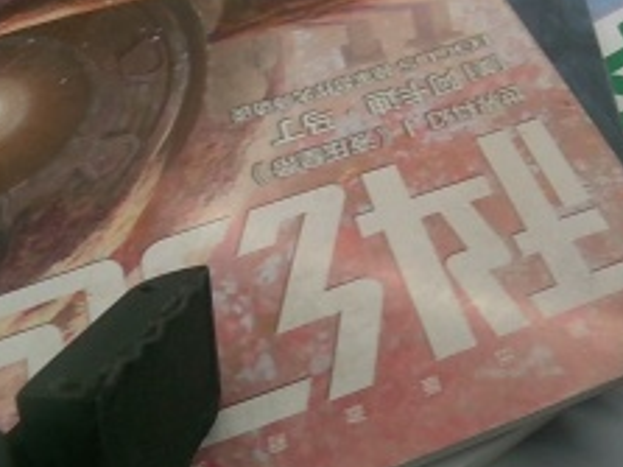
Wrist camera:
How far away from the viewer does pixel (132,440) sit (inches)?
2.7 in.

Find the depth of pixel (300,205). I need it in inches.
4.2 in.

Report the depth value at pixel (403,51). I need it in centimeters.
13.0 cm.

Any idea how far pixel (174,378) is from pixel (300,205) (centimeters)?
4.0 cm.

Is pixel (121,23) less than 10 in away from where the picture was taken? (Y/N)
Y.

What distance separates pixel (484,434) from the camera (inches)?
3.4 in.

